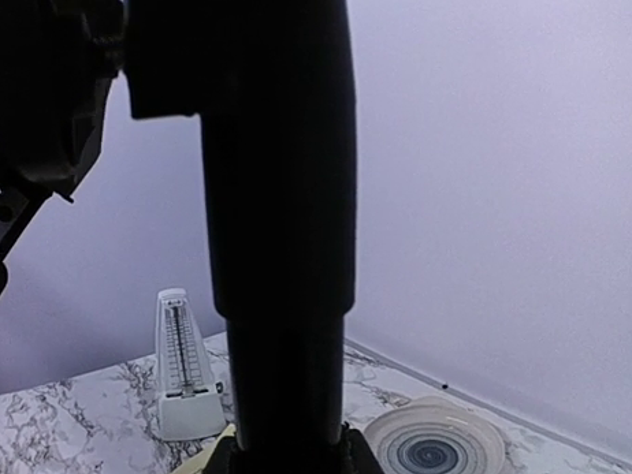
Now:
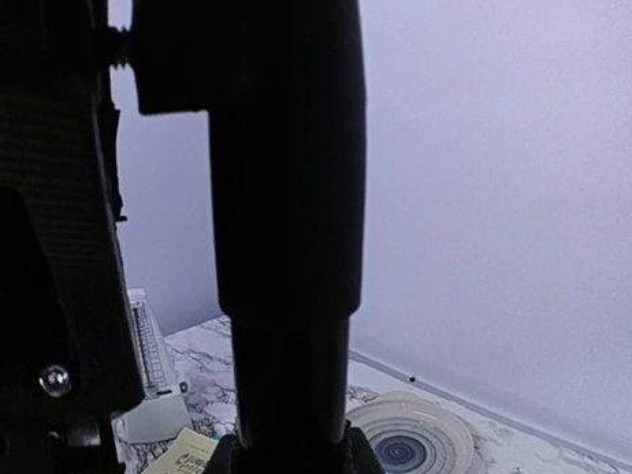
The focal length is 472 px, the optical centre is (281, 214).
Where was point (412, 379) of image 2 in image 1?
[445, 386]
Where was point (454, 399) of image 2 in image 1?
[486, 406]
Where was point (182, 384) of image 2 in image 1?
[218, 384]
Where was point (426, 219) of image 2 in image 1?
[462, 226]
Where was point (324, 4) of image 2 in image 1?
moved
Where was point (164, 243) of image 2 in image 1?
[203, 248]
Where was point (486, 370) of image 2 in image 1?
[518, 378]
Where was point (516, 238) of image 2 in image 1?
[550, 245]
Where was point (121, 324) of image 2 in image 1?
on the gripper
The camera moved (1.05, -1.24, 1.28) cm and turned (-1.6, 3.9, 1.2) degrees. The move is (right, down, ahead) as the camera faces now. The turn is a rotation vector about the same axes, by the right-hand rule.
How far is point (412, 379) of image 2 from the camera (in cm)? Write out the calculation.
Match in image 1: (445, 386)
Lens distortion: too large to triangulate
Depth by eye ≈ 71.2 cm
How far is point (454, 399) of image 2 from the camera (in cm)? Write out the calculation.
Match in image 1: (486, 406)
Lens distortion: too large to triangulate
Depth by eye ≈ 63.3 cm
